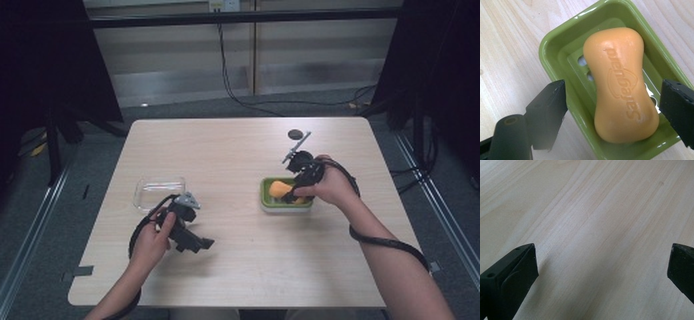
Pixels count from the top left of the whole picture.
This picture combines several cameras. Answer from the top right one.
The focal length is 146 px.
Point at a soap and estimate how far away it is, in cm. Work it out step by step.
Pixel: (619, 82)
Edges: (607, 29), (631, 142)
Apparent size = sqrt((631 - 607)**2 + (142 - 29)**2) = 116 px
Actual size ~ 9.2 cm
Distance = focal length * actual size / apparent size = 146 * 9.2 / 116 = 11.6 cm
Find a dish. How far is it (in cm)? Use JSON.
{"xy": [559, 47], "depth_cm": 13.3}
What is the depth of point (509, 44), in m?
0.162
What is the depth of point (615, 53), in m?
0.111
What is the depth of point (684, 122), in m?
0.074
